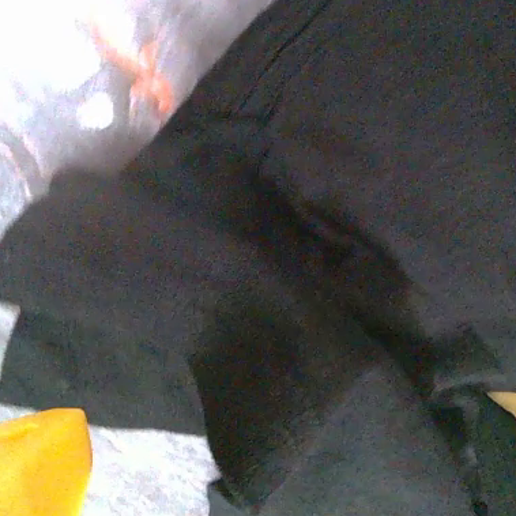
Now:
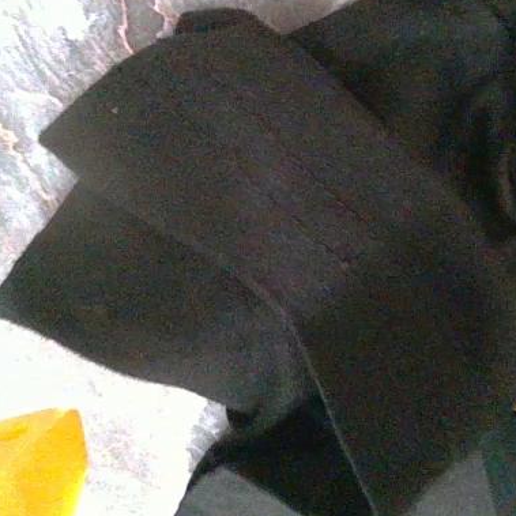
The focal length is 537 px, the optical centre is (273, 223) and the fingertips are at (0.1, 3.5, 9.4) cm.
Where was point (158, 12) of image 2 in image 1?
[42, 177]
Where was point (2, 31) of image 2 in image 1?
out of view
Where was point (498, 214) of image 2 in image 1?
[325, 242]
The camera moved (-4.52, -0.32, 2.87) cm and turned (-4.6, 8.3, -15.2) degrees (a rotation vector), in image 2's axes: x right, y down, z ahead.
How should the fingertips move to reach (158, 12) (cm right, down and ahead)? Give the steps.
Same point in image 1: (42, 177)
Lens distortion: small
Without the rotation = (42, 177) rotated by (4.6, -8.3, 15.2) degrees = (-32, 53)
Disparity in x = -32 - 158 = -190 px
Pixels from centre = -32 - 273 = -305 px
Depth = (focal length * move right - pixels from centre * move ahead) / disparity = (537 * (-4.52) - (-305) * 2.87) / (-190) = (-2427.24 - (-875.35)) / (-190) = -1551.89 / (-190) = 8.2 cm
Right of the camera = (x - centre x) * depth / focal length = (158 - 273) * 8.2 / 537 = -1.8 cm
Down from the camera = (y - centre y) * depth / focal length = (12 - 223) * 8.2 / 537 = -3.2 cm
From the fingertips = (right, down, depth) - fingertips = (-1.8, -3.2, 8.2) - (0.1, 3.5, 9.4) = (-1.9, -6.7, -1.2) cm
Would closing now pinch that exact spot? no
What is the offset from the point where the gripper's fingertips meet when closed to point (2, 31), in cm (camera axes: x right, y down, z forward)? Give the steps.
Same point in image 1: out of view, so can't triangulate
Depth ~ 8.6 cm
Right of the camera = (x - centre x) * depth / focal length = (2 - 273) * 8.6 / 537 = -4.3 cm
Down from the camera = (y - centre y) * depth / focal length = (31 - 223) * 8.6 / 537 = -3.1 cm
From the fingertips = (right, down, depth) - fingertips = (-4.3, -3.1, 8.6) - (0.1, 3.5, 9.4) = (-4.4, -6.6, -0.8) cm
Would closing now pinch that exact spot? no
